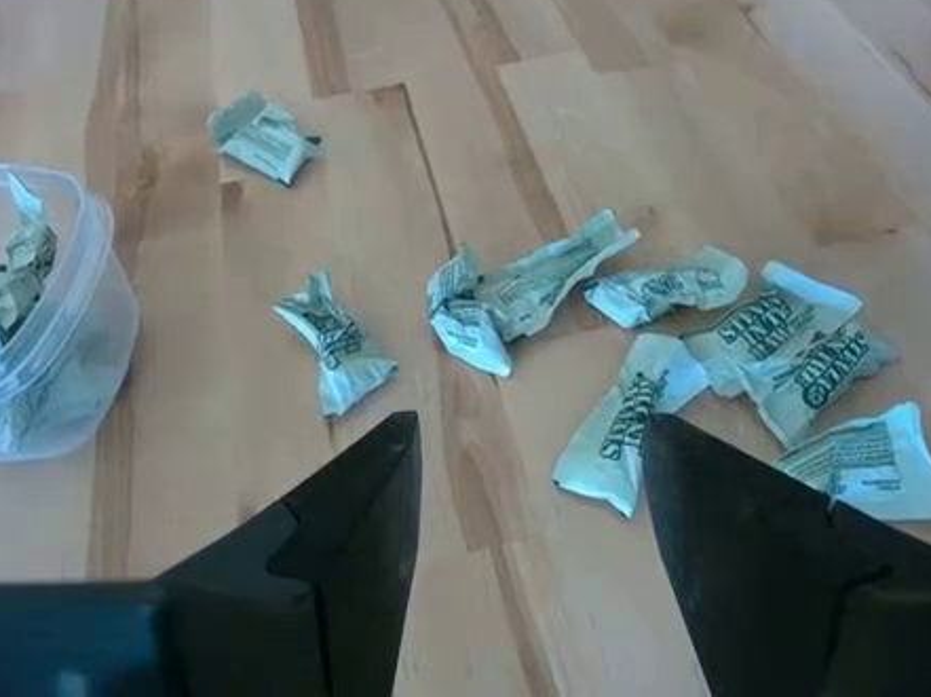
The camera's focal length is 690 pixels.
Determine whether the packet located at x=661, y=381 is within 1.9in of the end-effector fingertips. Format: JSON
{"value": false}
